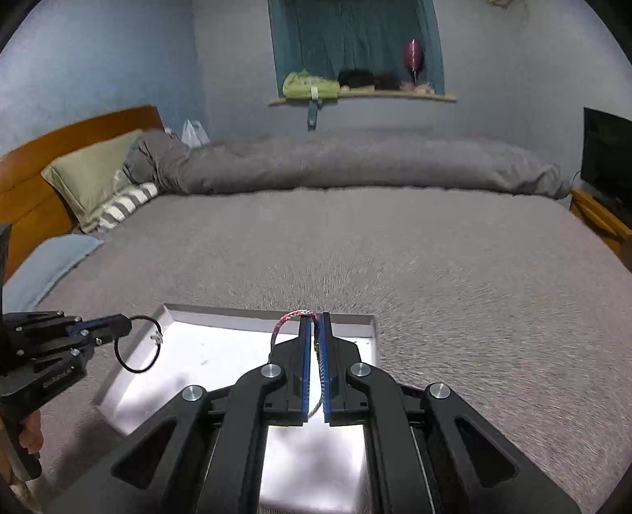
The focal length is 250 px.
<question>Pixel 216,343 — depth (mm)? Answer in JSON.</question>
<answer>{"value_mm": 277}</answer>
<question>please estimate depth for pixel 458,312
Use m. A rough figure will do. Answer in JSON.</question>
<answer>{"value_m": 0.27}</answer>
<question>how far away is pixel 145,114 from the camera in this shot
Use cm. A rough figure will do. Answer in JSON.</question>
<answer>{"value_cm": 118}</answer>
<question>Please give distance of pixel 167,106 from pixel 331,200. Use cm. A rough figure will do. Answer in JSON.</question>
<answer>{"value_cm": 174}</answer>
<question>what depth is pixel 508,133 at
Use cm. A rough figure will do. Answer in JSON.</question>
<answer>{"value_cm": 153}</answer>
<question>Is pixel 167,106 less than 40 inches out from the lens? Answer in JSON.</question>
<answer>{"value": false}</answer>
